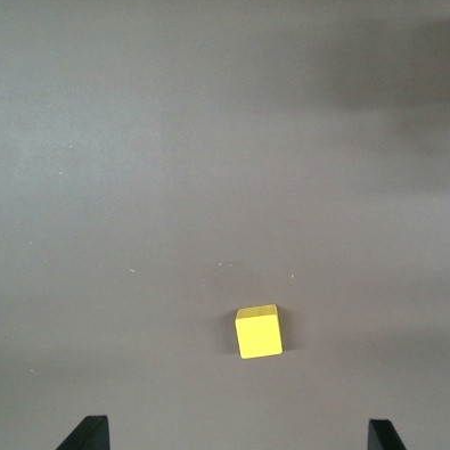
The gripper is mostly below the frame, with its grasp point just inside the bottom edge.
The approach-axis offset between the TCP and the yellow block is 34.5 cm.
